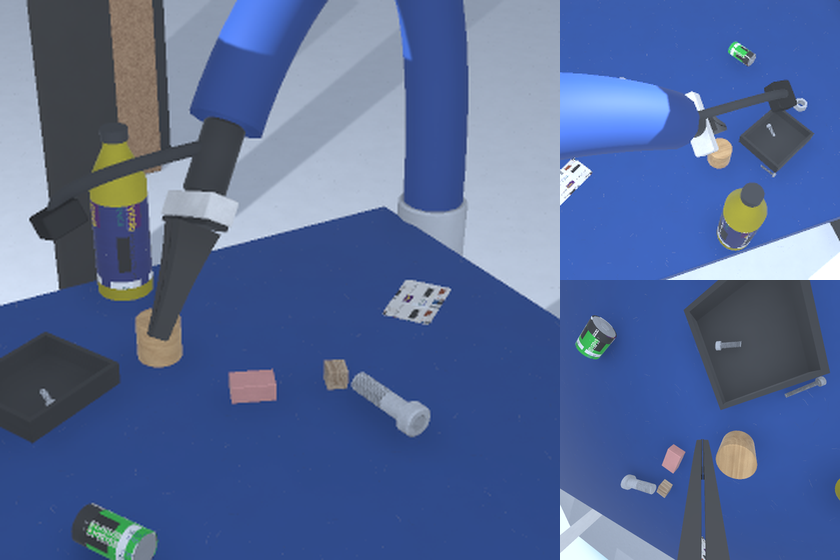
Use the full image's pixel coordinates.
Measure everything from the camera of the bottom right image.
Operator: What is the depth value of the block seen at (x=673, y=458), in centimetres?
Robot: ~20.1 centimetres
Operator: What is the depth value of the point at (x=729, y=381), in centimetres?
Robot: ~14.9 centimetres
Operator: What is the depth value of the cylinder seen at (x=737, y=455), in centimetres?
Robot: ~12.8 centimetres
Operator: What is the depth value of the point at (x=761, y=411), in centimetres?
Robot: ~14.8 centimetres
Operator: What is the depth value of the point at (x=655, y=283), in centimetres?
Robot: ~15.1 centimetres
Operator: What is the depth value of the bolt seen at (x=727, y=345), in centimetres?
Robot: ~13.3 centimetres
